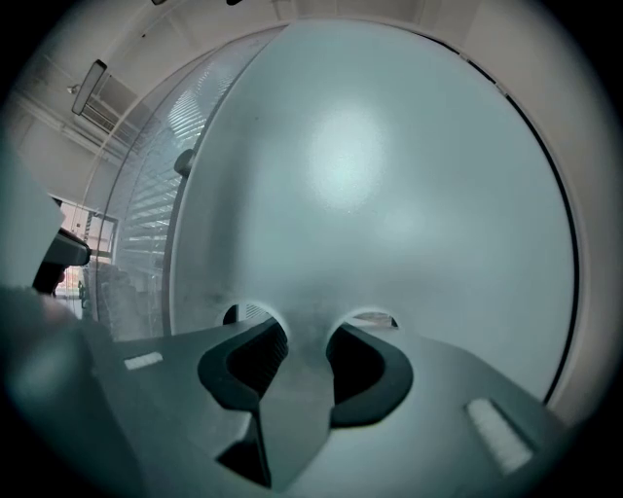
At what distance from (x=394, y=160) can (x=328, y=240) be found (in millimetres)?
90

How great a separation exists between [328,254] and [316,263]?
0.010 meters

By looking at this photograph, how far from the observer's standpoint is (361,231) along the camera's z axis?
10.3 centimetres

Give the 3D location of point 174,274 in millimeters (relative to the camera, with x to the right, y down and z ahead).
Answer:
(-114, 27, 97)

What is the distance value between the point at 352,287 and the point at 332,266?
21mm

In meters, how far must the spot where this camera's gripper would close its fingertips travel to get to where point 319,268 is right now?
0.037

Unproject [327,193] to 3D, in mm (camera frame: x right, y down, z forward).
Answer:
(13, -37, 106)

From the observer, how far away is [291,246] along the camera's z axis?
0.344 feet

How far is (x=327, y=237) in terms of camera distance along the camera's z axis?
0.104 meters

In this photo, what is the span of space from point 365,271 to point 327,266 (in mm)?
28

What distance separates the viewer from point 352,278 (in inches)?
3.97

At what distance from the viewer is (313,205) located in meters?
0.106

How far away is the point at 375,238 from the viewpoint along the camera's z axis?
102 mm

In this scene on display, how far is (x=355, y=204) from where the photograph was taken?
0.343 ft

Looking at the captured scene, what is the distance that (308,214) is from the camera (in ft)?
0.347

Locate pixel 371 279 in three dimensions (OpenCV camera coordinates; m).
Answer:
(0.044, 0.027, 0.100)

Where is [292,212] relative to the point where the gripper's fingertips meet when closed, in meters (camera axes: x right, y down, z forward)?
(-0.006, -0.075, 0.000)

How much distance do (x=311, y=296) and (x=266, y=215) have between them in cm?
6.8

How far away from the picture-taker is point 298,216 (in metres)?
0.106

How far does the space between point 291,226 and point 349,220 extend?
4.3 centimetres
